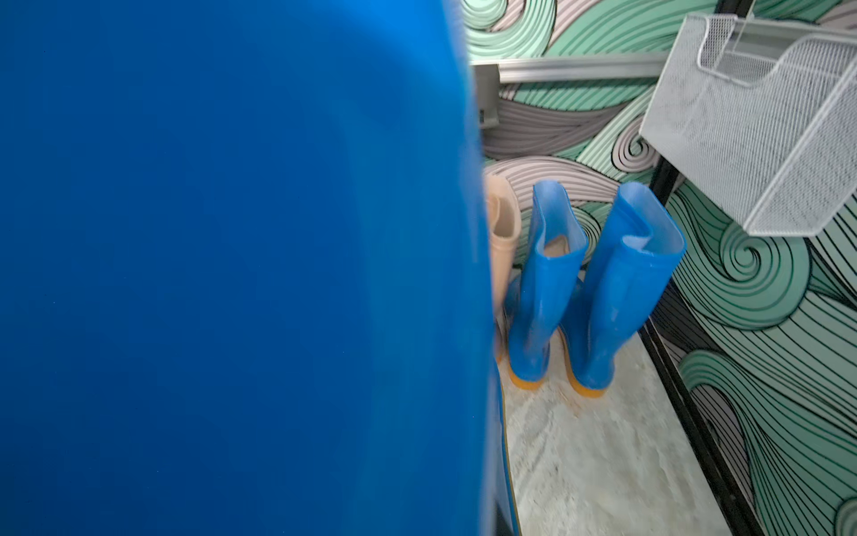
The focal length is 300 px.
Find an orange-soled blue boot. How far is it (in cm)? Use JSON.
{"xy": [641, 246], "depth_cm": 32.2}
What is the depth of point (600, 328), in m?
0.41
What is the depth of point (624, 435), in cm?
43.5
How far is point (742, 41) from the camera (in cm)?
35.8
